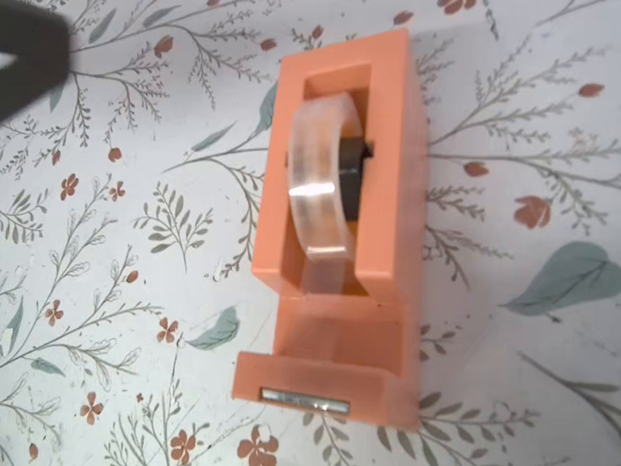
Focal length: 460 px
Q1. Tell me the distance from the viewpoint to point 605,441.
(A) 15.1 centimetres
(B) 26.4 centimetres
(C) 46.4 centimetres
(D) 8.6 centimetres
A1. A

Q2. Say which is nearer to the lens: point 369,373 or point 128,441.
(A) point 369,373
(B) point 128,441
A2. A

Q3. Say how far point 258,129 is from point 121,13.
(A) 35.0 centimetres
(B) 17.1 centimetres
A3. B

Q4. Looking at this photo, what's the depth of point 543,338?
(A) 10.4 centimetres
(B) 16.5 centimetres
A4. B

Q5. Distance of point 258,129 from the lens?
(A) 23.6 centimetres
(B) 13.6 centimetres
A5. A

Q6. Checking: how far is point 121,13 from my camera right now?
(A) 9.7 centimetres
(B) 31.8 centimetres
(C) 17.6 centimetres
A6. B

